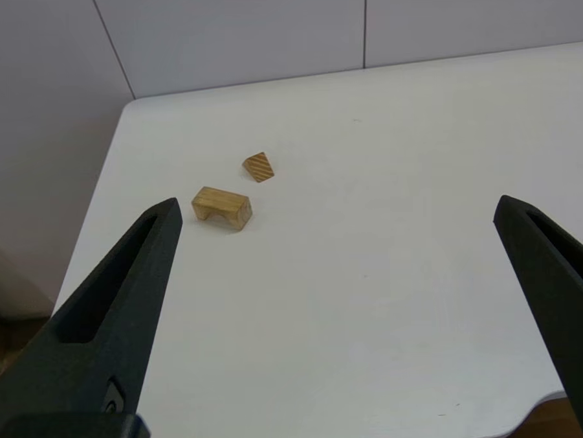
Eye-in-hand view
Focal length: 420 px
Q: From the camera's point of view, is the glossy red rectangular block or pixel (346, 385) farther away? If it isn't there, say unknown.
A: unknown
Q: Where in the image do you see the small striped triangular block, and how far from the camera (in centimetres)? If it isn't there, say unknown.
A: (259, 167), 54.0 centimeters
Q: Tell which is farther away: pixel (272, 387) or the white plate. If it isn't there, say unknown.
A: unknown
